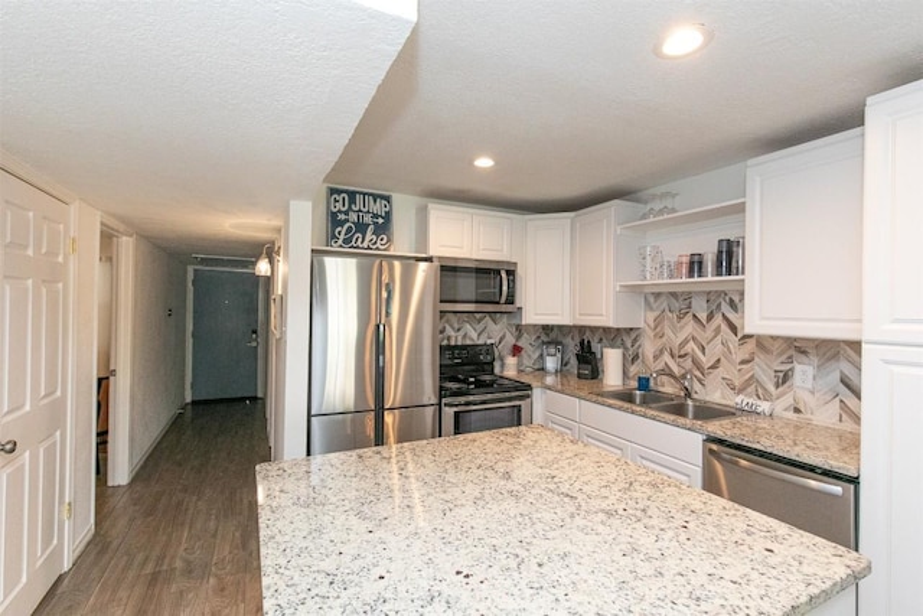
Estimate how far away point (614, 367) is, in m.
3.457
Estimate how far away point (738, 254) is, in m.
2.572
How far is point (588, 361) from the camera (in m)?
3.736
